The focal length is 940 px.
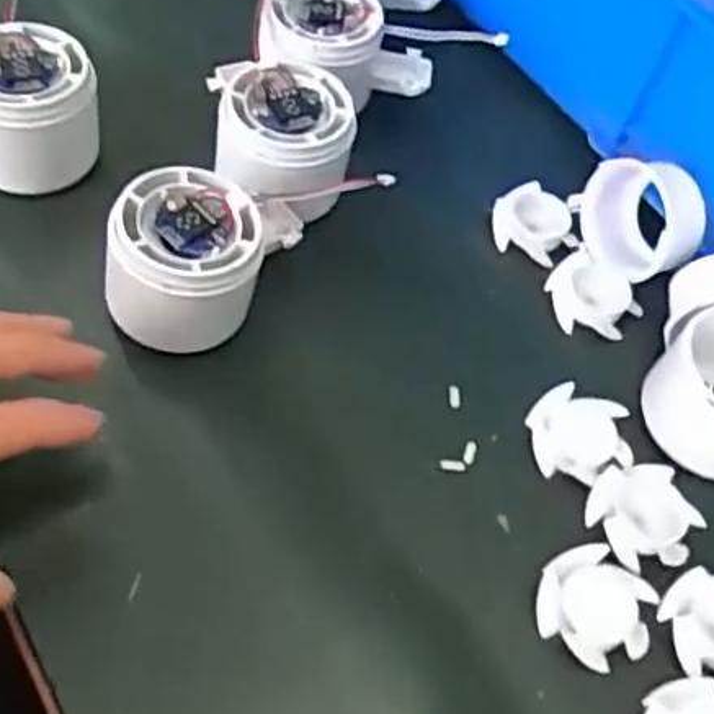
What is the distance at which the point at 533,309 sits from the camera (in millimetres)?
419

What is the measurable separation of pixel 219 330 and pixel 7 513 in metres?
0.106

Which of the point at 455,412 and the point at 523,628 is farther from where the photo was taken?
the point at 455,412

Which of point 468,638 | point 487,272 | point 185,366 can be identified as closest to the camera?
point 468,638

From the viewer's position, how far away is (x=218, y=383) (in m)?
0.372

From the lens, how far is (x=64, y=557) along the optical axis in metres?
0.351

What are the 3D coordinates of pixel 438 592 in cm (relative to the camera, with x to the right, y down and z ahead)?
(2.9, 8.4, 34.1)

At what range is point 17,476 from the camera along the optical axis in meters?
0.360

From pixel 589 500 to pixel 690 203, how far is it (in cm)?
14.2

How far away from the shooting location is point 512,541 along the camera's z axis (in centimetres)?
35.6

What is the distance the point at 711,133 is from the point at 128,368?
27.7 cm

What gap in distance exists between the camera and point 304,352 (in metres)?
0.378

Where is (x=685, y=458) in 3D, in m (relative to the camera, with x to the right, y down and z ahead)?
(0.131, 0.040, 0.382)

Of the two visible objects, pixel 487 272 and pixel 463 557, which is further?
pixel 487 272

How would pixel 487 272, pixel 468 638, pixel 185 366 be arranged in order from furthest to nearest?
pixel 487 272 > pixel 185 366 > pixel 468 638

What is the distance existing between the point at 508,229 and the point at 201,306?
160 mm

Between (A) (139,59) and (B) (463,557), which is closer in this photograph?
(B) (463,557)

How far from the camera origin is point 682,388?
0.380 meters

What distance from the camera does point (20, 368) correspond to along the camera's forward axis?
301 mm

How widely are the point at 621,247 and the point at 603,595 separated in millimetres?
163

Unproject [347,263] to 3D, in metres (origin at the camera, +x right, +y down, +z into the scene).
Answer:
(-0.004, -0.042, 0.417)

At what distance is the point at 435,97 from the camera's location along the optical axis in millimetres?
455

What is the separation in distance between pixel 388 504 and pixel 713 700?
12.6 cm
